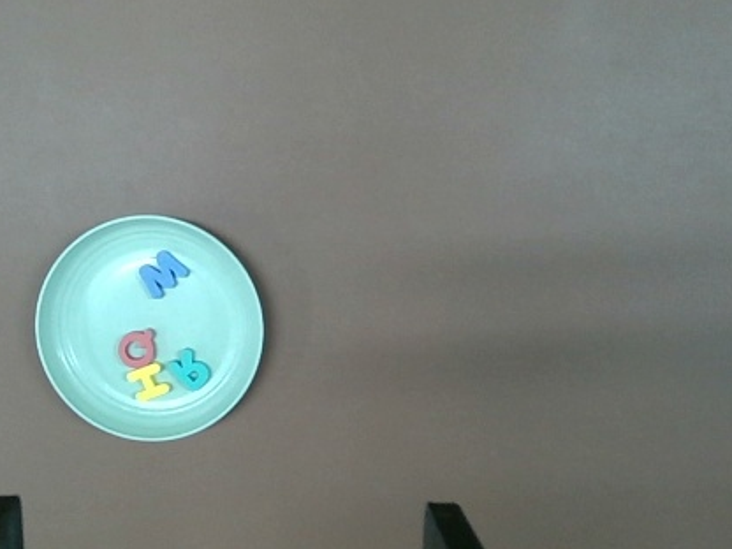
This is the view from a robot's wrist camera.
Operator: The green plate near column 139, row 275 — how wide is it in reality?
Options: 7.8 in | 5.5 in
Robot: 7.8 in
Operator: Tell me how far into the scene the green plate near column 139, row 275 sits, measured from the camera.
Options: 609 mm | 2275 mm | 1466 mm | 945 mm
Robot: 609 mm
